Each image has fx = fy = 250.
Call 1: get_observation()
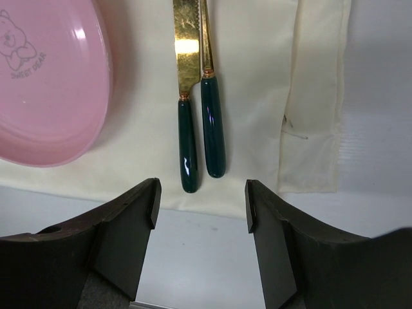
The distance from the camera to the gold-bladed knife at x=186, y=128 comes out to 192 mm.
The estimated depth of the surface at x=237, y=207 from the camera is 223 mm.
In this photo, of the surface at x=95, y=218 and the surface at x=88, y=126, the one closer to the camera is the surface at x=95, y=218.
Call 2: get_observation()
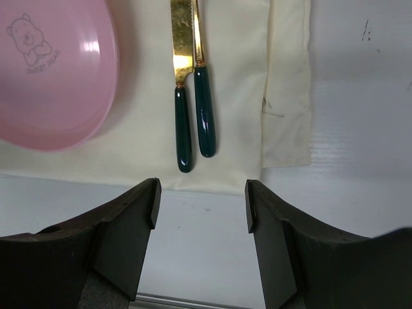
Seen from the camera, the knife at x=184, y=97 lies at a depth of 220 mm.
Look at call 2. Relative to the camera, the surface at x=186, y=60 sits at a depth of 207 mm.
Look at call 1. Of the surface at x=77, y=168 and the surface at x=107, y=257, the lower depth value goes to the surface at x=107, y=257.
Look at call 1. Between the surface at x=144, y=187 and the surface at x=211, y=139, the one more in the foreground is the surface at x=144, y=187.
